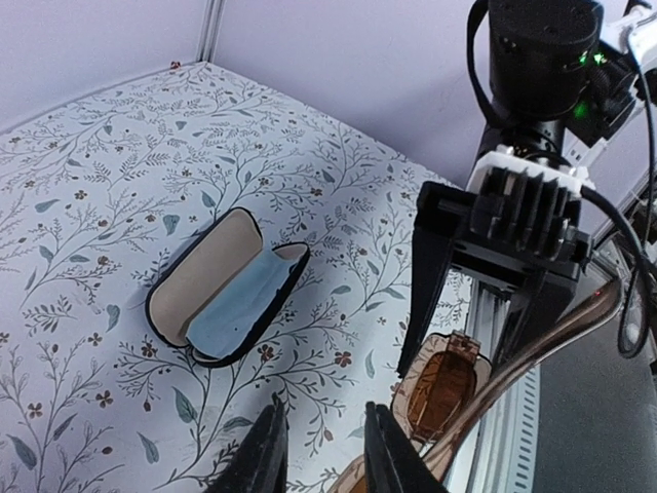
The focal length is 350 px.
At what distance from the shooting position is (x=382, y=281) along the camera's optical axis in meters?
0.41

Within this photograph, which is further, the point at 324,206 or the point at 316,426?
the point at 324,206

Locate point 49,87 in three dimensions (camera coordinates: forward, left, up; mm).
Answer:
(432, 474, 265)

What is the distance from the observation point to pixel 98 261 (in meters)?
0.30

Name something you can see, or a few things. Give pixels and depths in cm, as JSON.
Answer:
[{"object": "open black case", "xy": [221, 288], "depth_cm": 30.8}, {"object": "sunglasses", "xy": [443, 384], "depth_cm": 16.4}]

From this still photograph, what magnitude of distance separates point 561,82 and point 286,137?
489 mm

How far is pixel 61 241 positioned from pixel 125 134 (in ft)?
0.74

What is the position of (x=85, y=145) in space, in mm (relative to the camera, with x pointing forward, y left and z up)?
(404, 340, 137)

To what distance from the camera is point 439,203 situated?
0.591 feet

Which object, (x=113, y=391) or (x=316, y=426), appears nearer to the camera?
(x=113, y=391)

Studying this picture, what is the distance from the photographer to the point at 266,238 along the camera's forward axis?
0.40 meters

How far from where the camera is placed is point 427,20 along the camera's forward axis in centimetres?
54.1

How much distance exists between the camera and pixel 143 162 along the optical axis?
1.371 feet

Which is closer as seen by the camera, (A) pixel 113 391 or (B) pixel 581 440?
(A) pixel 113 391

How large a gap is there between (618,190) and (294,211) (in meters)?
0.67

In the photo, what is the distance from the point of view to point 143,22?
1.771 feet

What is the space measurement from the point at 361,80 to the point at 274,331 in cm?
55.2

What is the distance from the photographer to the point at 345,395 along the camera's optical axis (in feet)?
0.96
